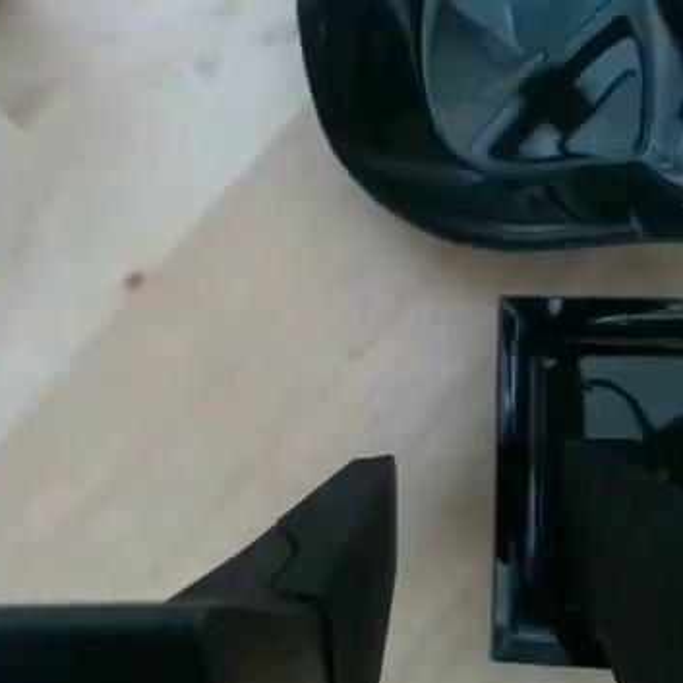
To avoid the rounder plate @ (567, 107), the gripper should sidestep left.
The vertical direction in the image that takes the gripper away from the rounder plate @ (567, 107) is down.
